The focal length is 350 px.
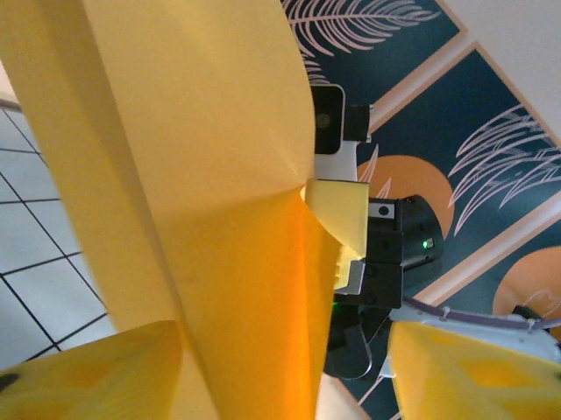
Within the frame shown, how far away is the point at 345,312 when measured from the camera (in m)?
0.28

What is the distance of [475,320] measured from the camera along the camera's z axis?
0.34 metres

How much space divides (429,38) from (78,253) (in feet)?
2.31

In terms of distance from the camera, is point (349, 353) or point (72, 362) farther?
point (349, 353)

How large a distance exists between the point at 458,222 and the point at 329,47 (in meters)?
0.42

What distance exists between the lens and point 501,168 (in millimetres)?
631

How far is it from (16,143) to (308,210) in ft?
2.07

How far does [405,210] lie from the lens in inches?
10.79

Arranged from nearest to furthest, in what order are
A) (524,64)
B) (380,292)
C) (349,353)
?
1. (380,292)
2. (349,353)
3. (524,64)

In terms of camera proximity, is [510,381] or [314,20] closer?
[510,381]

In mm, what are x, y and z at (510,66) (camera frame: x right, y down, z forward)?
(414, -261, 613)

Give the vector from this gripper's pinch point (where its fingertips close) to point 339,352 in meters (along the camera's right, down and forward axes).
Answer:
(0.047, 0.077, 0.180)

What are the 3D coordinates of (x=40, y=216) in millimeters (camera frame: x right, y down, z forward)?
(-347, 7, 500)

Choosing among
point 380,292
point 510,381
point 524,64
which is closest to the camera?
point 510,381

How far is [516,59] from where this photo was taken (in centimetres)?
61.0

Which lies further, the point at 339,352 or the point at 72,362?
the point at 339,352

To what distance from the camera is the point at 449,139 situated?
64.3 centimetres

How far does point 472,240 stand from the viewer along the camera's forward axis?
650 millimetres

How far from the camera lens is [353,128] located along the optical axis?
214mm

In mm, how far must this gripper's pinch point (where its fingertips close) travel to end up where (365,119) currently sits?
161

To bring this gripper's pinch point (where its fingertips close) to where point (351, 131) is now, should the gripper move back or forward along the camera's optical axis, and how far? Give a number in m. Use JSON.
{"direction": "forward", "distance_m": 0.120}

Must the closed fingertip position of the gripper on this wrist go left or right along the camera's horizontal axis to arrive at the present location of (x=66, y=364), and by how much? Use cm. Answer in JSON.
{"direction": "left", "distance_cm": 4.4}

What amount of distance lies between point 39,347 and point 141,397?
39.4cm

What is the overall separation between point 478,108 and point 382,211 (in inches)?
21.55

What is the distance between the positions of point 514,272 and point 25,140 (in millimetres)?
907

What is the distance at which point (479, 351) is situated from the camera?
7.3 centimetres

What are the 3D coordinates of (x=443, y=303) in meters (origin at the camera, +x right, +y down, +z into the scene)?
(0.319, 0.177, 0.670)
